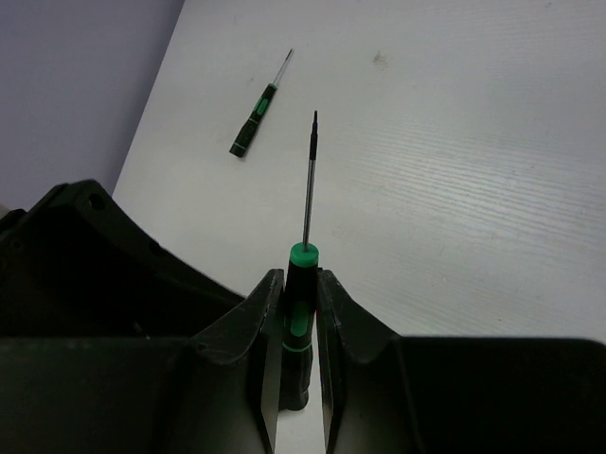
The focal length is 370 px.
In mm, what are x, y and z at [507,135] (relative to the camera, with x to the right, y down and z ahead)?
(154, -66, 273)

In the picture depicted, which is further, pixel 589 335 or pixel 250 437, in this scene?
pixel 589 335

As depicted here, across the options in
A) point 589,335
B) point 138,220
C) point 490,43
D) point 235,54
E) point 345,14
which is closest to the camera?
point 589,335

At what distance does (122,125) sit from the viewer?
0.694 meters

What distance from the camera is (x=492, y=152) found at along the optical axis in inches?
10.93

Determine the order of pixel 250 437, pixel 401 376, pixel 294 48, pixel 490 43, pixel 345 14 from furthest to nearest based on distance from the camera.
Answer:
pixel 294 48 > pixel 345 14 > pixel 490 43 > pixel 250 437 > pixel 401 376

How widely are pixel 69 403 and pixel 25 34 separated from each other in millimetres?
732

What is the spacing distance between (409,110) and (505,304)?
181mm

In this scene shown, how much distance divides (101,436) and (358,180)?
332 millimetres

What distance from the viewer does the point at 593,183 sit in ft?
0.769

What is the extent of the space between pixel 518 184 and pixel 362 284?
0.141 metres

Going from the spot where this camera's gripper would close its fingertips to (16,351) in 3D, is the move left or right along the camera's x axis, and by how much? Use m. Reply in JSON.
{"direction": "left", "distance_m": 0.026}

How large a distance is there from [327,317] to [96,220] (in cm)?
10.6

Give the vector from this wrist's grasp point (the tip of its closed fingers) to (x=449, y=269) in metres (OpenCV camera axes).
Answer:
(0.112, 0.012, 0.129)

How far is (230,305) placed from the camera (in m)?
0.171

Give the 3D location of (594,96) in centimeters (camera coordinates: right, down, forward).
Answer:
(19.6, -8.5, 24.5)

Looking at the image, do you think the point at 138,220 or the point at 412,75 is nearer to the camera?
the point at 412,75

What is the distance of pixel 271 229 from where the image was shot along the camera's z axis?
1.327 ft

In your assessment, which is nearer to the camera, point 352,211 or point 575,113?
point 575,113

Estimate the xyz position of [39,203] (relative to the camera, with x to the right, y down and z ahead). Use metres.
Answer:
(-0.103, -0.009, 0.146)

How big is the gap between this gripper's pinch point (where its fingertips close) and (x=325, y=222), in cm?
21.5

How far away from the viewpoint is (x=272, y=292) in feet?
0.373

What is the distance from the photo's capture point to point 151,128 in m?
0.645

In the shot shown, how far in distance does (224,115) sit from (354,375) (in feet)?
1.666

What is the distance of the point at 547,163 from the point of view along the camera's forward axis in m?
0.253

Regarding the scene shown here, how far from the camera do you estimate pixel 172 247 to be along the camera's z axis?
517 millimetres

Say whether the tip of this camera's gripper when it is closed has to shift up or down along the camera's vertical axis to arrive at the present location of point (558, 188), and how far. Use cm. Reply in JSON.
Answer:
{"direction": "up", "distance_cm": 4.5}
